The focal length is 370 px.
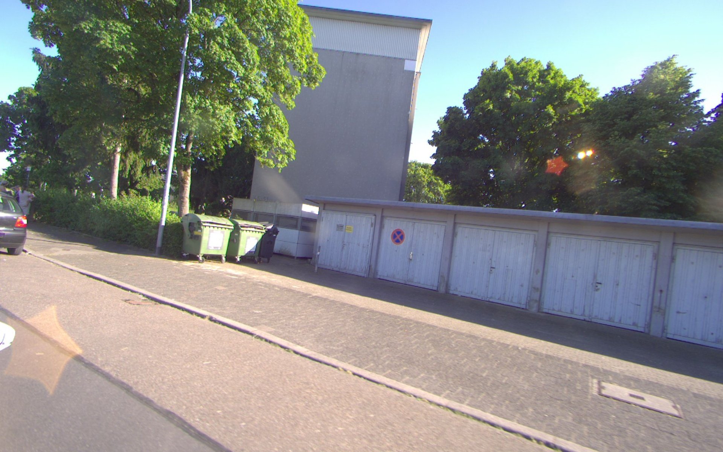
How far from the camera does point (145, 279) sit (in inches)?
326

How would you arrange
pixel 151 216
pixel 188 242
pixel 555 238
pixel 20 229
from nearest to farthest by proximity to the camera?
pixel 20 229, pixel 555 238, pixel 188 242, pixel 151 216

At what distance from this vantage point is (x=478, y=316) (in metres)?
9.27

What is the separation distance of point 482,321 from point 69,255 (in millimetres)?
11109

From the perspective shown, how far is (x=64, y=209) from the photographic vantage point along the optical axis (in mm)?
15473

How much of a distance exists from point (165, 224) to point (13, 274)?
16.3 feet

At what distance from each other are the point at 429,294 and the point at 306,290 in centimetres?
450

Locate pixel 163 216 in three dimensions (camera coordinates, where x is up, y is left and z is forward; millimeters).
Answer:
(613, 6297, 11726)

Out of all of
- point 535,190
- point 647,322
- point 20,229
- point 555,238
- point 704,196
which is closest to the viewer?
point 20,229

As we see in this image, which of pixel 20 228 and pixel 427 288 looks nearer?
pixel 20 228

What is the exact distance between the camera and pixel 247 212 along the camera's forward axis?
18.2 metres

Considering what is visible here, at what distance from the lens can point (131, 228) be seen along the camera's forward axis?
12.7 meters

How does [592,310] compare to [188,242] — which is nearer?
[592,310]

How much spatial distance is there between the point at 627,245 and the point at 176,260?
13008 millimetres

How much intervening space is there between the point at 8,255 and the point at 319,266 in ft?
30.3

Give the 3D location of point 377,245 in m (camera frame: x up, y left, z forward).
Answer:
(-0.33, -0.54, 13.97)

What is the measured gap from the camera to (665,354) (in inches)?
303

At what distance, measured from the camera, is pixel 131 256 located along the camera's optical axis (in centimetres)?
1119

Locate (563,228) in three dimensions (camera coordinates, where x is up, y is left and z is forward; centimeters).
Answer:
(22, -572, 1063)

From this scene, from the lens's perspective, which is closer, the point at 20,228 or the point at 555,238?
the point at 20,228

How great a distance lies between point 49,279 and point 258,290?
3.88 meters

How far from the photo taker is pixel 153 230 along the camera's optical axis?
1225 centimetres

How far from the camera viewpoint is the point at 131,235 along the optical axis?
505 inches
